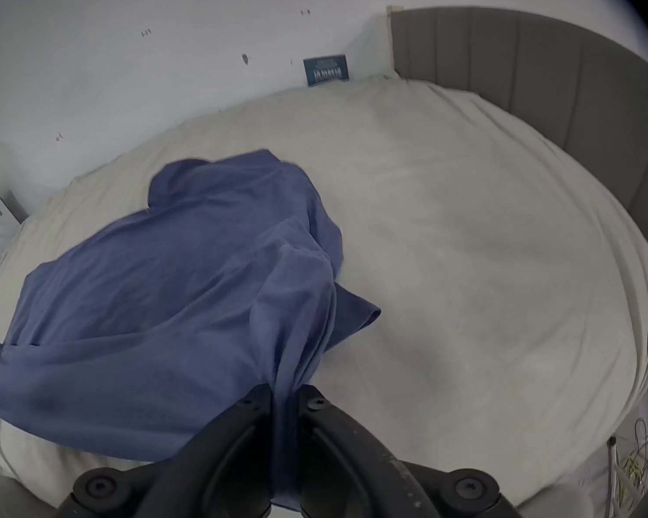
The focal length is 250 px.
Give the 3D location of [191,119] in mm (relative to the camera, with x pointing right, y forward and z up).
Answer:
(-566, 889, 644)

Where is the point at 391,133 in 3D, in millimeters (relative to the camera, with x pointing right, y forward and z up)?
(143, 463, 257)

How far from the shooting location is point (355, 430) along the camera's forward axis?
67 mm

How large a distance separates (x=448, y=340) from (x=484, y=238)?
0.496ft

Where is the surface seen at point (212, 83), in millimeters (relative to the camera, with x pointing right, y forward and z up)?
(-437, 809, 760)

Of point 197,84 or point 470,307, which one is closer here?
point 470,307

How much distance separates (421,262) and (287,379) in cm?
21.0

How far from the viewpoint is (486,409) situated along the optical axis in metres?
0.164

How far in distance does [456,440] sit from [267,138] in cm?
62.6

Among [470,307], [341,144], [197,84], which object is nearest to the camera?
[470,307]

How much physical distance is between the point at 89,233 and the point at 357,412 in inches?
26.00

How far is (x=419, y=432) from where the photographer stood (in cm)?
16.3

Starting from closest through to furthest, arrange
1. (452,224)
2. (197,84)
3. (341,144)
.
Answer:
(452,224) → (341,144) → (197,84)

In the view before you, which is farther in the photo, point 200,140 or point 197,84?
point 197,84

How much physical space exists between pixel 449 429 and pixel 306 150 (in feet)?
1.564

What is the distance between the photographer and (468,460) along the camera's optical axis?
0.138 m

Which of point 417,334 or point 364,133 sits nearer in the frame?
point 417,334

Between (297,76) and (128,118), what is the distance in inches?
30.95

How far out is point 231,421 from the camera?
0.226ft

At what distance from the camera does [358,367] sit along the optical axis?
0.676 ft

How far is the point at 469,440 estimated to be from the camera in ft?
0.491

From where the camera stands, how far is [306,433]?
0.230 feet

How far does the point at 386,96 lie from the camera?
2.223 feet
